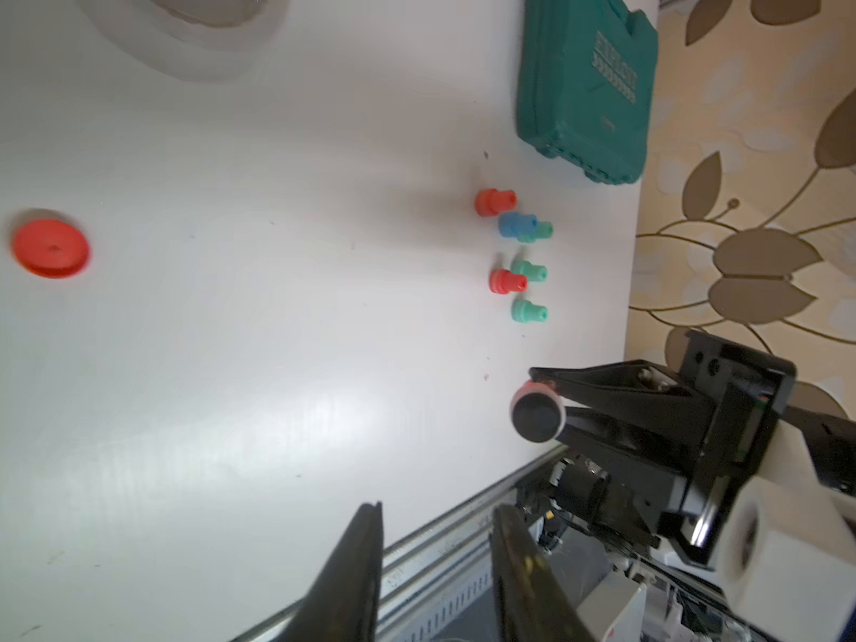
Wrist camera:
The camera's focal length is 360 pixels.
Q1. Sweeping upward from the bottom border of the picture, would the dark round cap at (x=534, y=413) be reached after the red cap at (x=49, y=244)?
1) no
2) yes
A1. 1

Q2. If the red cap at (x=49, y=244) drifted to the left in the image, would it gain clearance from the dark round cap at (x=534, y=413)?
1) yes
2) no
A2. 1

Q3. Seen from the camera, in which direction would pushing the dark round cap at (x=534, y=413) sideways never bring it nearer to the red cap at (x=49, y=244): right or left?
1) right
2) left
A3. 1

